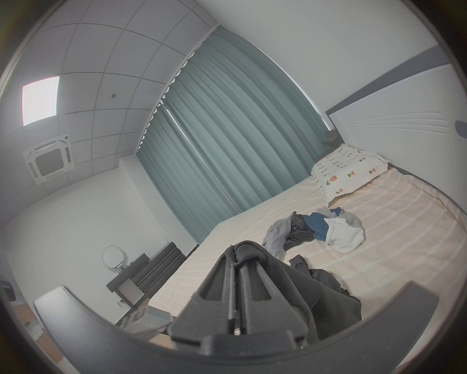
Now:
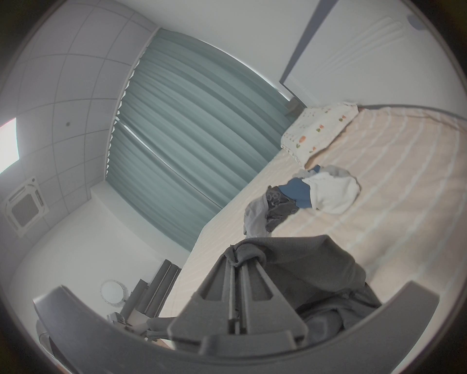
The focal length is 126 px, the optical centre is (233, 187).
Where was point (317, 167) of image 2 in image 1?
[338, 210]
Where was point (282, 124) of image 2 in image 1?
[316, 149]
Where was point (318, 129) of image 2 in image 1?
[349, 174]
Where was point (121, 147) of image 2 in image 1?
[159, 129]
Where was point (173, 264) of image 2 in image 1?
[177, 248]
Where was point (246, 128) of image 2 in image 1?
[283, 145]
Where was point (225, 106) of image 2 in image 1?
[268, 119]
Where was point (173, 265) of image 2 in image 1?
[177, 249]
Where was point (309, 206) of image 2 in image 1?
[323, 240]
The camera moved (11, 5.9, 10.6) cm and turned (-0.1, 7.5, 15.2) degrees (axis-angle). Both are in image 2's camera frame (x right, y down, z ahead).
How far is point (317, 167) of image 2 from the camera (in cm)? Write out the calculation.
In image 1: (338, 210)
Lens distortion: too large to triangulate
Depth ≈ 43.8 cm
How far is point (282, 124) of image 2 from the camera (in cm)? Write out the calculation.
In image 1: (316, 149)
Lens distortion: too large to triangulate
Depth ≈ 133.4 cm
